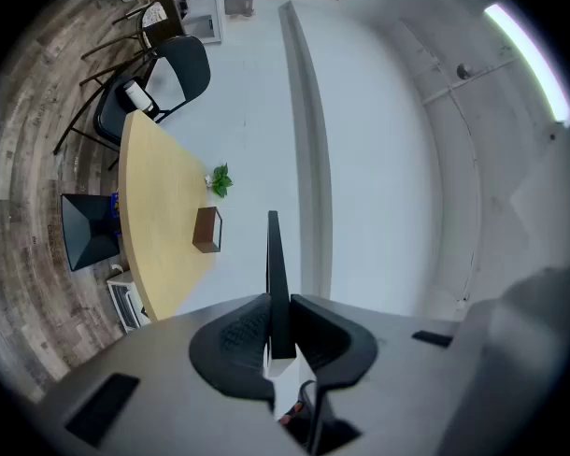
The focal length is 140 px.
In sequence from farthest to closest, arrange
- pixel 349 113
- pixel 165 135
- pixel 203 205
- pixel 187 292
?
1. pixel 349 113
2. pixel 203 205
3. pixel 187 292
4. pixel 165 135

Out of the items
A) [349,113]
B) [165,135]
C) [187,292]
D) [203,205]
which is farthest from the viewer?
[349,113]

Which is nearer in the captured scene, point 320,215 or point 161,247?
point 161,247

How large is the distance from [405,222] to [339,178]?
75.7 cm

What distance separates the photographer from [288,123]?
2.929 ft

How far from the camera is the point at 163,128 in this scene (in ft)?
2.280

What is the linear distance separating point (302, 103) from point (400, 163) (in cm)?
95.4

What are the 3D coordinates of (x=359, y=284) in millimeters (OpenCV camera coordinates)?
(567, 432, 973)

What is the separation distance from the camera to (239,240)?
2.992 feet

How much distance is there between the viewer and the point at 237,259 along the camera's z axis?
0.921 metres

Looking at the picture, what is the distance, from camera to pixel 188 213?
1.831ft

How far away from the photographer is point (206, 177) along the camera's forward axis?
772 millimetres

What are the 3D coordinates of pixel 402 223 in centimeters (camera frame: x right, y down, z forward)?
(99.4, -3.2, 100.7)

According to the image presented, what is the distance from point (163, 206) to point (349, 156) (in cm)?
104.6

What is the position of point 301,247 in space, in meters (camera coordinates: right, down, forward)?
(0.118, 0.139, 1.012)

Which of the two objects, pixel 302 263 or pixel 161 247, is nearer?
pixel 161 247

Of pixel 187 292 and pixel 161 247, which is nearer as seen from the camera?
pixel 161 247

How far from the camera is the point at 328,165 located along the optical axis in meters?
0.829

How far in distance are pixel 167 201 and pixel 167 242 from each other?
0.468ft

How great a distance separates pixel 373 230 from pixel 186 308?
1.533m

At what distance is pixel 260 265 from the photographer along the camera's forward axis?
96.0 centimetres

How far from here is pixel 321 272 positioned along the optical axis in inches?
41.39

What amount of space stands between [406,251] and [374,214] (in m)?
0.559
